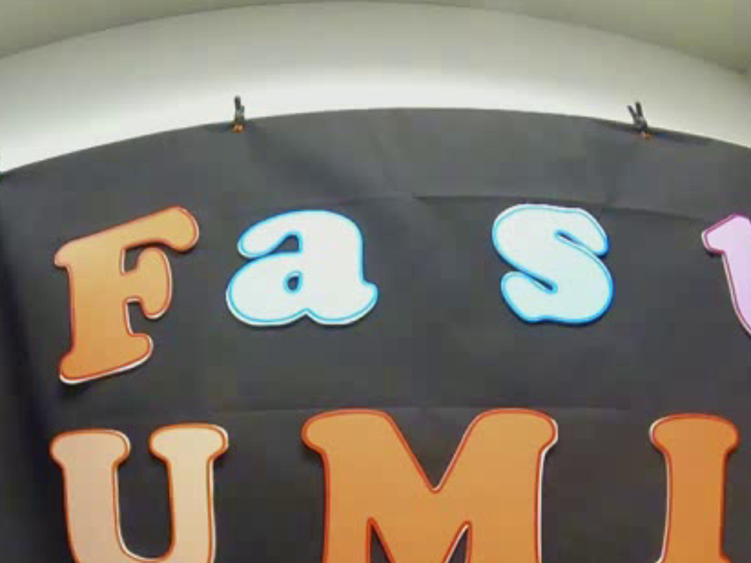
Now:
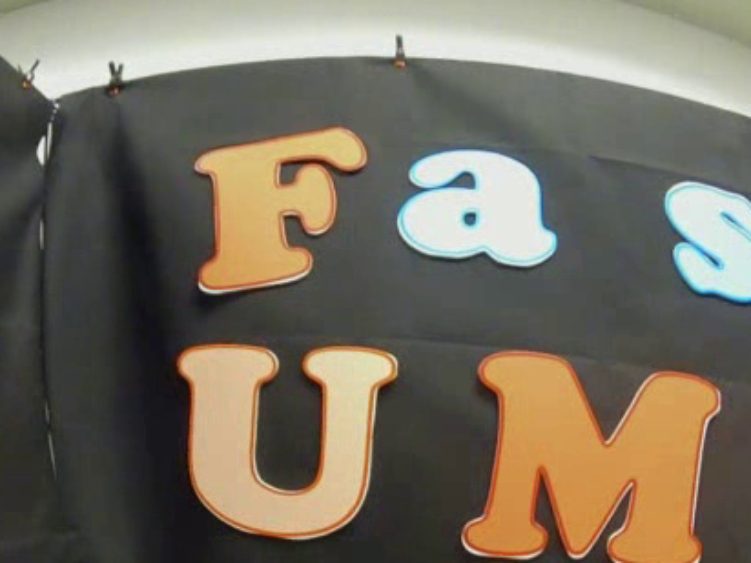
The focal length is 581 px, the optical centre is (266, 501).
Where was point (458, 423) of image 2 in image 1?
[290, 485]
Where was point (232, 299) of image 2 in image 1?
[89, 387]
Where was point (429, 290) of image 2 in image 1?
[257, 360]
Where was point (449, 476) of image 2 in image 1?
[288, 535]
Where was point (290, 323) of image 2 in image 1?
[138, 405]
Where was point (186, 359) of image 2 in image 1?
[56, 445]
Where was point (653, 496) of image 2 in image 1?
[492, 535]
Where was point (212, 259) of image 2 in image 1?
[70, 350]
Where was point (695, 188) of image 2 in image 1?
[528, 210]
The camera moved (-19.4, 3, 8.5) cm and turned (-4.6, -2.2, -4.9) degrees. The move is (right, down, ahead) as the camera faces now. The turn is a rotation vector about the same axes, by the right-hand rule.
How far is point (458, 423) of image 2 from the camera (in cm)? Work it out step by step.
Same point in image 1: (290, 485)
Lens distortion: too large to triangulate
Depth ≈ 77.1 cm
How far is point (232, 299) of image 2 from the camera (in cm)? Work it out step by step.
Same point in image 1: (89, 387)
Lens distortion: too large to triangulate
Depth ≈ 85.7 cm
